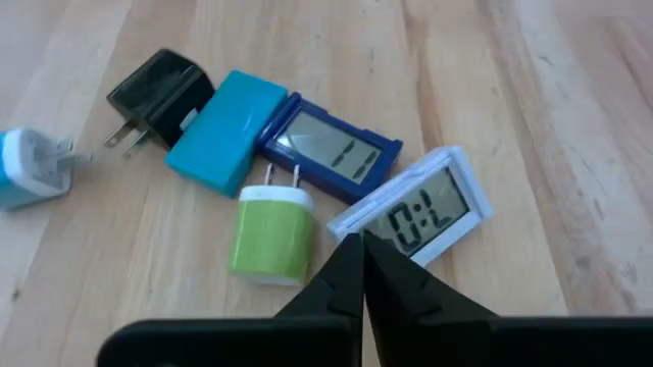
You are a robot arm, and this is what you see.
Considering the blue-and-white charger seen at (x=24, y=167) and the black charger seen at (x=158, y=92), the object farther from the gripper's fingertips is the blue-and-white charger.
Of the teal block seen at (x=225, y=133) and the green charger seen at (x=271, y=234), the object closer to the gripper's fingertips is the green charger.
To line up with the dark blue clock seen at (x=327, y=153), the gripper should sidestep left.
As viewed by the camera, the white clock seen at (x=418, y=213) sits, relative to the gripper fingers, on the right.
